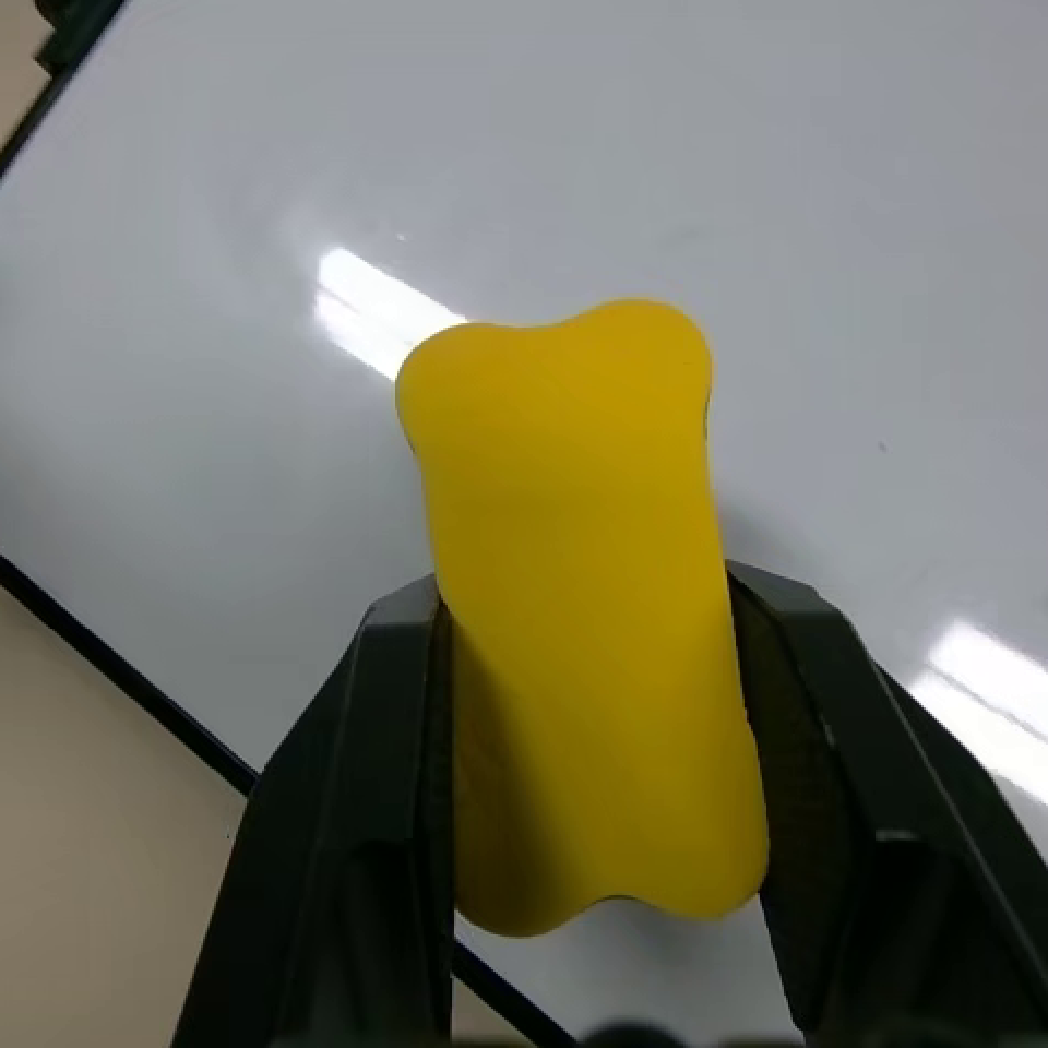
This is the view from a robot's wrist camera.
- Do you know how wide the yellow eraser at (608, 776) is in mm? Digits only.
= 27
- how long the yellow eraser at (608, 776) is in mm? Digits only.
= 59
